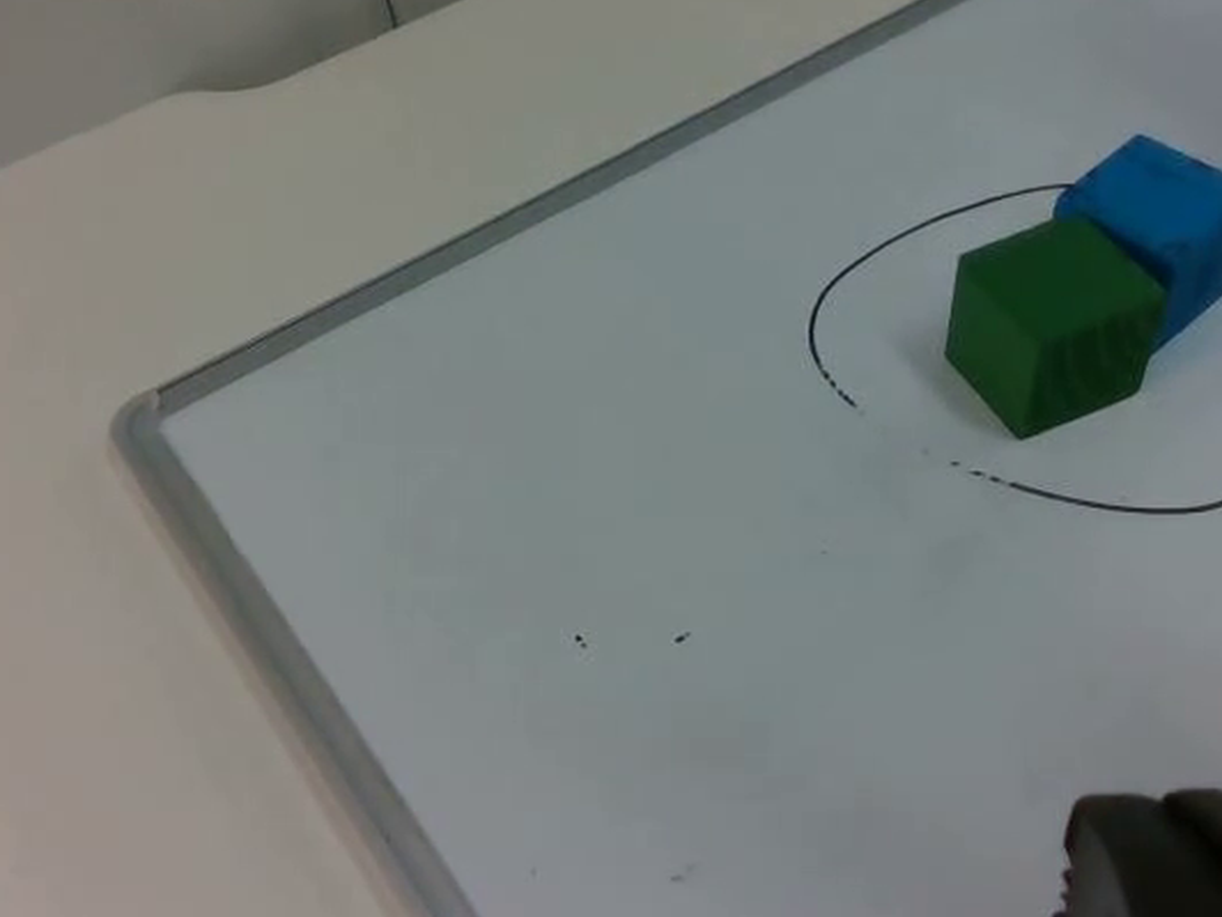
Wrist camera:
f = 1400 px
Question: If I push the solid blue cube near x=1165, y=205 from its left side, will it move toward the centre or away from the centre of the photo?
Answer: Away from the centre.

Question: Suppose someone pokes the green cube near x=1060, y=313 so it slides left in the picture; does it go away from the centre or toward the centre of the frame?
Answer: Toward the centre.

Question: In a per-half count of items, which half's total, right or left, does the solid blue cube near x=1165, y=205 add to?
Answer: Right.

